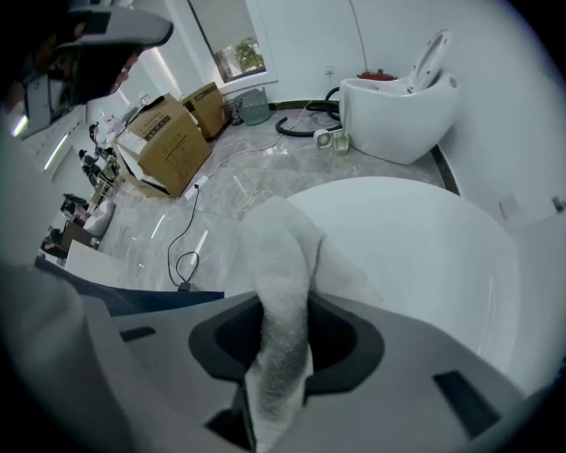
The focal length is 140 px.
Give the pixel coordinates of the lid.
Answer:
[431, 60]

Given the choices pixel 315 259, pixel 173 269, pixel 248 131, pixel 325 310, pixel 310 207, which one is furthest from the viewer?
pixel 248 131

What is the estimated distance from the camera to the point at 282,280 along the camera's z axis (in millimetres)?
92

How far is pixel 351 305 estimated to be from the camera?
73mm

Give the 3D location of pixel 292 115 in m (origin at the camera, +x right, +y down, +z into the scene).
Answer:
(0.087, -1.126, 1.161)

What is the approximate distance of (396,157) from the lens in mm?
627

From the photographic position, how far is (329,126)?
95.8cm

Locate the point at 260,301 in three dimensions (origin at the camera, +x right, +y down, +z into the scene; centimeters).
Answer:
(-1.6, 5.2, 8.7)

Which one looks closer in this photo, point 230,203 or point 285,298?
point 285,298

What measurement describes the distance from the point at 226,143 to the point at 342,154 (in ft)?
3.517

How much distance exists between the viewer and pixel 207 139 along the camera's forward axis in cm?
125.1

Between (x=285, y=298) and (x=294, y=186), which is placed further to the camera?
(x=294, y=186)

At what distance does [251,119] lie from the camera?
3.826 ft

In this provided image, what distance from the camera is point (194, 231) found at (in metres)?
0.792

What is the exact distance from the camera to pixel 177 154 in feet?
2.779

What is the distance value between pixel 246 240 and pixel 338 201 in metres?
0.129

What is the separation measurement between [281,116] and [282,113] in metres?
0.075

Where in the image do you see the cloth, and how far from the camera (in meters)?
(278, 254), 0.099 meters

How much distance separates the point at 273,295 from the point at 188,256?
0.865 metres
